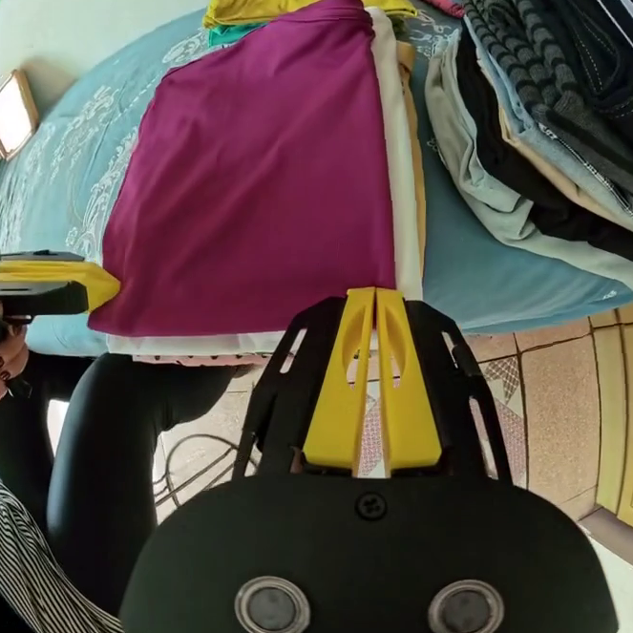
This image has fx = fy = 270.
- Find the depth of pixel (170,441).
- Looks like 101.4 centimeters.
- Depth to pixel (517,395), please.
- Estimated at 74.5 centimeters.
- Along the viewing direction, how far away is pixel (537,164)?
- Roughly 15.2 centimeters from the viewpoint.
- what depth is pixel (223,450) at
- About 92.9 centimeters from the camera.
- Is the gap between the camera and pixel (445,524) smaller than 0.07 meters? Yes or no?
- yes
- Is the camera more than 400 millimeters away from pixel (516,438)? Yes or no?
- yes
